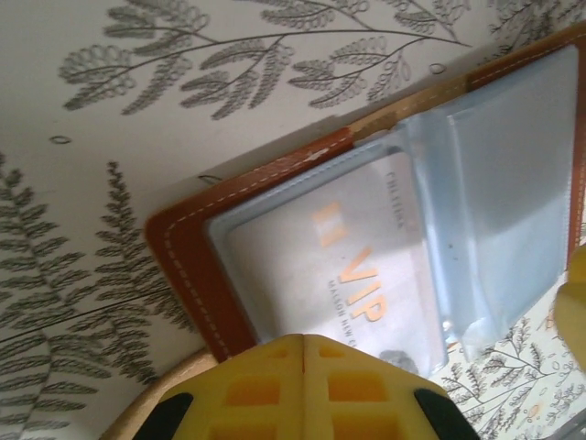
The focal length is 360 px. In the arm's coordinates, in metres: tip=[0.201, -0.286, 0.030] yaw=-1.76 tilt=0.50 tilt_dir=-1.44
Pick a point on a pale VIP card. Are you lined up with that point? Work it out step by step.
Pale VIP card: at (332, 265)
Where the gripper would land: (288, 334)
Error right in the picture ≈ 0.015 m
Error up in the picture ≈ 0.018 m
Picture right, in the arm's axes = (cos(yaw), sin(yaw)) = (cos(-1.76), sin(-1.76)) = (-0.188, -0.982)
Picture up, in the arm's axes = (-sin(yaw), cos(yaw)) = (0.982, -0.188)
Move = error right · picture right + error up · picture up = 0.015 · (-0.188, -0.982) + 0.018 · (0.982, -0.188) = (0.015, -0.018) m
New position = tip + move = (0.201, -0.286) + (0.015, -0.018) = (0.216, -0.304) m
Distance to move = √(0.015² + (-0.018)²) = 0.023 m
Lined up (within 0.02 m)? 0.023 ≥ 0.02, so no
